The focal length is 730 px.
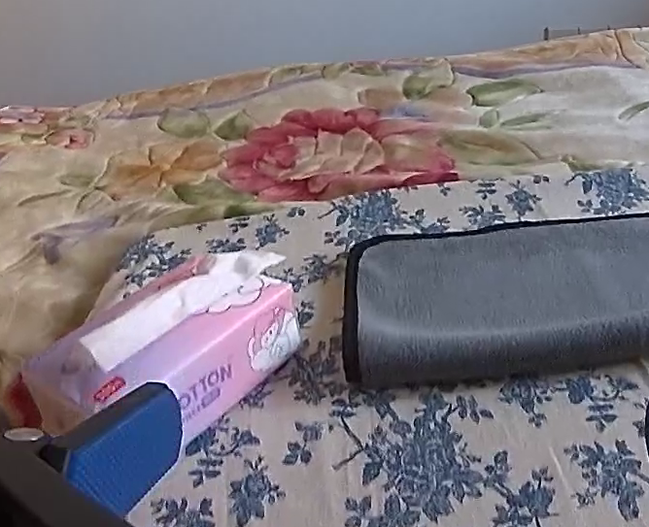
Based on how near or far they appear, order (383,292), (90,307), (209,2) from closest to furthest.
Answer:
(383,292) → (90,307) → (209,2)

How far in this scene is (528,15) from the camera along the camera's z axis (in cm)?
167.9

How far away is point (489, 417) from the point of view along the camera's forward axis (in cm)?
39.3

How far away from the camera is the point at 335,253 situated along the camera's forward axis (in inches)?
23.06

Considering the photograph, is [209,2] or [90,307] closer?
[90,307]

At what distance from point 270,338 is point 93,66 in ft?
5.044

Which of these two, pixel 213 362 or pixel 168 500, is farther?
pixel 213 362

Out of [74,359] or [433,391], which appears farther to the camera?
[433,391]

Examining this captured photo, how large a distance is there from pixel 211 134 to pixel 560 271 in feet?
1.768

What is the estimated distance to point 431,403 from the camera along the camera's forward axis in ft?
1.346

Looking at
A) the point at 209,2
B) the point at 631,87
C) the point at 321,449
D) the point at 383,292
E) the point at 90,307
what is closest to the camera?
the point at 321,449

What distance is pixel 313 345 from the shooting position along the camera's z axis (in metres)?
0.476

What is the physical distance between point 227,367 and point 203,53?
1.474 meters

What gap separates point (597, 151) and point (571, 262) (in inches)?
10.93

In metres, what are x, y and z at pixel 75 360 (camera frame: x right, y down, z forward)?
(-0.136, 0.053, 0.376)

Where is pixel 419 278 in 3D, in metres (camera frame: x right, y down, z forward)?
(0.067, 0.011, 0.515)

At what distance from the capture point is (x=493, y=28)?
170.0cm

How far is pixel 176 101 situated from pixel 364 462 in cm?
74.8

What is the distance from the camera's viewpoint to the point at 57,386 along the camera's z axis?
37.5 cm

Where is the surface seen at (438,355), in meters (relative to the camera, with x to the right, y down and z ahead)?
(0.066, 0.054, 0.417)

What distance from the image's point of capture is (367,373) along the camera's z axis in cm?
41.8

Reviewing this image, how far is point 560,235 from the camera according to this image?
0.545 m

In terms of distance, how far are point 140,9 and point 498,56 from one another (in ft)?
3.453
